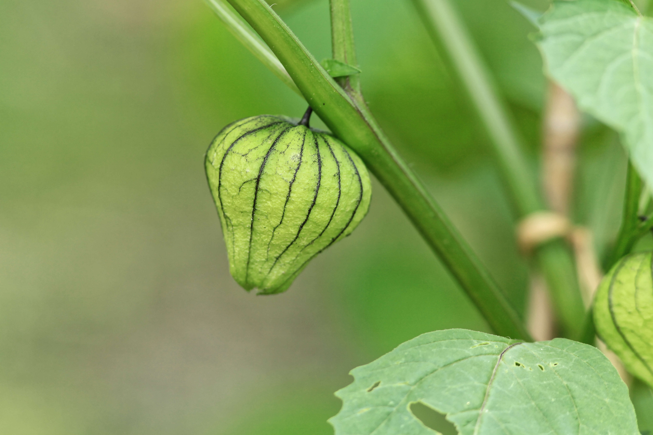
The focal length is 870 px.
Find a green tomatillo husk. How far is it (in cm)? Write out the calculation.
Position in the image: (283, 196)
Endpoints: (266, 293), (309, 110)
Apparent size = √((309 − 266)² + (293 − 110)²) = 188 px
Real size ≈ 4.5 cm
Distance = focal length × real size ÷ apparent size = 870 × 4.5 ÷ 188 = 20.8 cm
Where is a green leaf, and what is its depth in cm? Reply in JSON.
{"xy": [339, 68], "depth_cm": 20.3}
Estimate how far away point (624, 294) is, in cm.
21.0
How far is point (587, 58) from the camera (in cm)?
17.8
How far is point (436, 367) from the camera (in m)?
0.195
